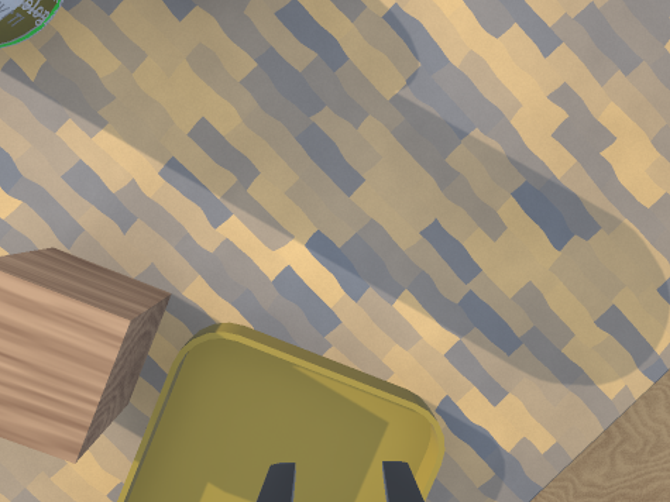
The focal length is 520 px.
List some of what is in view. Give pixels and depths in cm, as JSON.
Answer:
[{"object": "block", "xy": [55, 347], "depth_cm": 16.2}, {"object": "tray", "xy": [270, 422], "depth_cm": 21.7}]

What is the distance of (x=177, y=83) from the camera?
205 mm

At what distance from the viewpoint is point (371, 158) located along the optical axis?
0.697 ft

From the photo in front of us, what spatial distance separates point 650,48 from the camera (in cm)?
21.5

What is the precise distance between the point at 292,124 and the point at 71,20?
94 mm

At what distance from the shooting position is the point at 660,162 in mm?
219

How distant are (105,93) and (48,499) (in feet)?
0.56

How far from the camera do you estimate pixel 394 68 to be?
8.26 inches

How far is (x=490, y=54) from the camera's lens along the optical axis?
0.21 m

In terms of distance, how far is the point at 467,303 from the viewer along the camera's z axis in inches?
8.66

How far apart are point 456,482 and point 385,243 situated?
11.0 cm

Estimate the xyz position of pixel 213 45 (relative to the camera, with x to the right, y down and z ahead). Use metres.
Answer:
(-0.048, -0.081, 0.205)

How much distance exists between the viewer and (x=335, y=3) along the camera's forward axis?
0.676ft

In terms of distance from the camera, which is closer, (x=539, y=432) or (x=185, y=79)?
(x=185, y=79)

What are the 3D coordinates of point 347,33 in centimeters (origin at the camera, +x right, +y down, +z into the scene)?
(0.5, -8.7, 20.7)

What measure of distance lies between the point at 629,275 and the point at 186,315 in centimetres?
18.8
